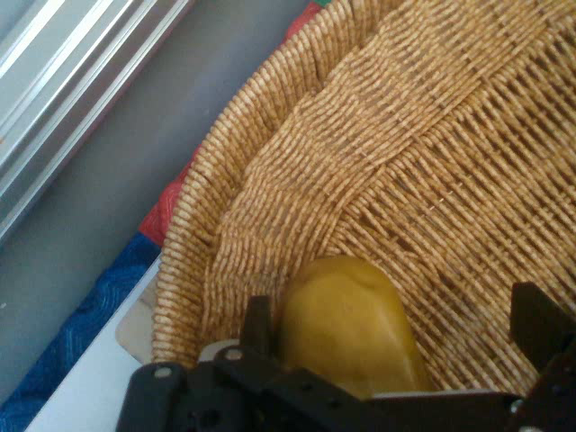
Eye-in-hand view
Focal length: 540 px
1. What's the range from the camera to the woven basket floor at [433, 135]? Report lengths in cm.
Roughly 24.4 centimetres
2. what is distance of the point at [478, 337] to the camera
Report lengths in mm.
Roughly 226 millimetres
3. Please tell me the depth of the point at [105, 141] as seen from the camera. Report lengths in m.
Roughly 0.474 metres
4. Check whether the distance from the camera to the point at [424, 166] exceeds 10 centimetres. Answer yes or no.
Yes
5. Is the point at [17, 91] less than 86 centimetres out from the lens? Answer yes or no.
Yes
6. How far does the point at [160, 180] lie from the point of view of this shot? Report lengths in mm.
Roughly 565 millimetres
